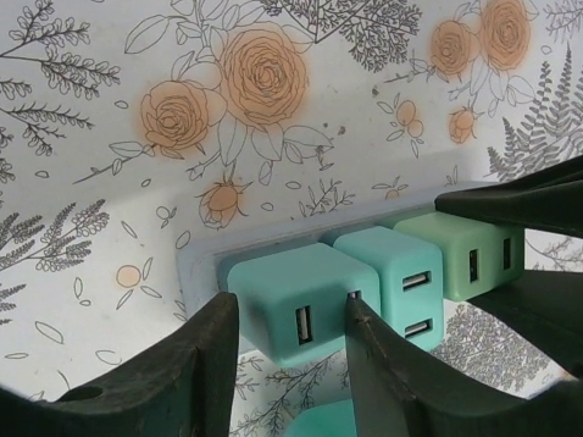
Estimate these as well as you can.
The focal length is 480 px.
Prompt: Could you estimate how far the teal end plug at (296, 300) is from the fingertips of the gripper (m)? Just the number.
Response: 0.009

